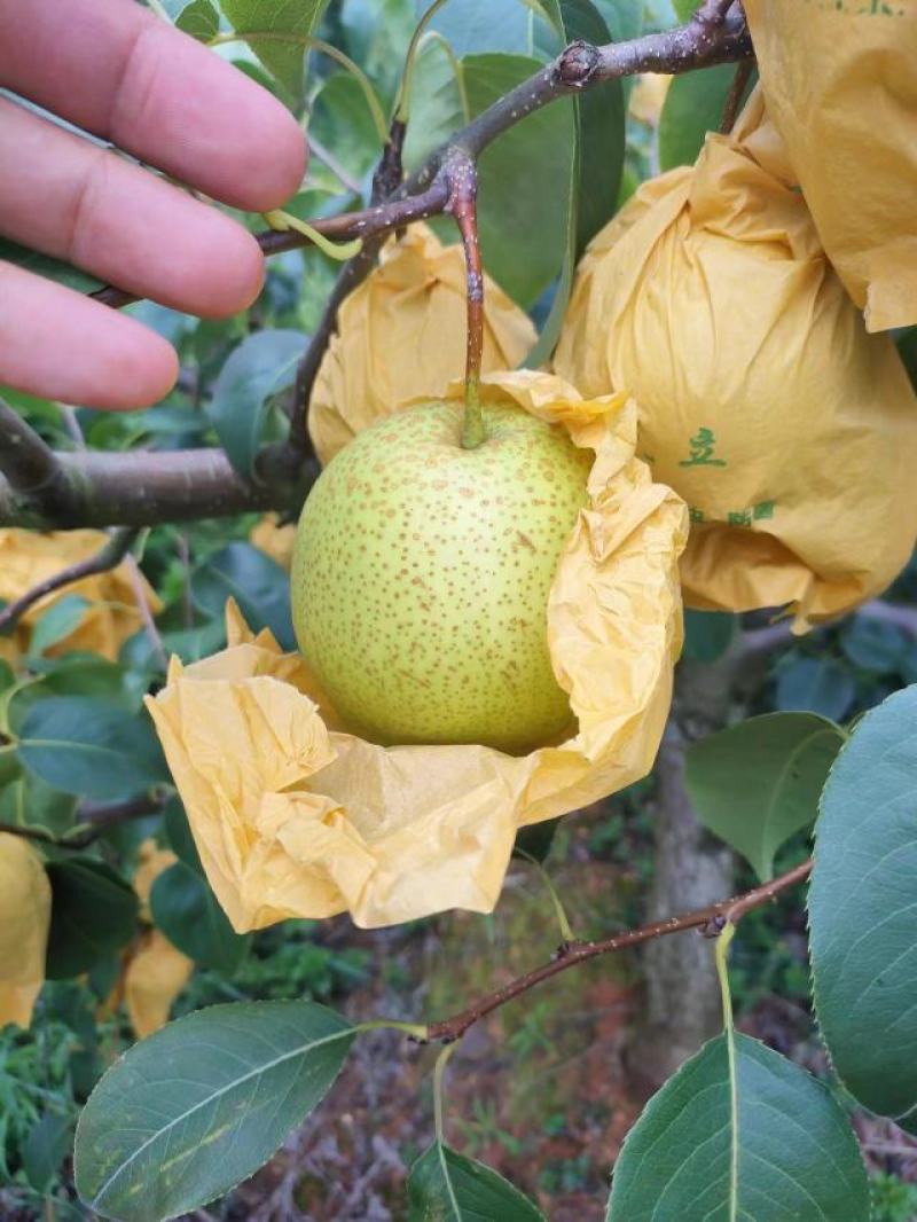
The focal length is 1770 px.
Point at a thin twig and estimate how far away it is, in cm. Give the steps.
Pixel: (514, 108)
Opposite edges: (108, 303), (738, 15)
Size in pixels = sqrt((738 - 108)**2 + (303 - 15)**2) = 693 px
Physical size ~ 16.1 cm
Distance from the camera = focal length * physical size / size in pixels = 1770 * 16.1 / 693 = 41.1 cm
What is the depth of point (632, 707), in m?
0.396
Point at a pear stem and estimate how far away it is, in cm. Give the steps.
Pixel: (473, 283)
Opposite edges: (461, 149), (476, 447)
Size in pixels = sqrt((476 - 461)**2 + (447 - 149)**2) = 298 px
Physical size ~ 6.8 cm
Distance from the camera = focal length * physical size / size in pixels = 1770 * 6.8 / 298 = 40.4 cm
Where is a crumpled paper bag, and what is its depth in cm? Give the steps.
Pixel: (436, 797)
Opposite edges: (216, 885), (684, 533)
Size in pixels = sqrt((684 - 216)**2 + (885 - 533)**2) = 586 px
Physical size ~ 13.4 cm
Distance from the camera = focal length * physical size / size in pixels = 1770 * 13.4 / 586 = 40.5 cm
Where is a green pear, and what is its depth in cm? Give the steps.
Pixel: (440, 577)
Opposite edges: (421, 741), (460, 404)
Size in pixels = sqrt((460 - 421)**2 + (741 - 404)**2) = 339 px
Physical size ~ 7.9 cm
Distance from the camera = focal length * physical size / size in pixels = 1770 * 7.9 / 339 = 41.2 cm
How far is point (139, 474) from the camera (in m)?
0.567
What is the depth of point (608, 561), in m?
0.411
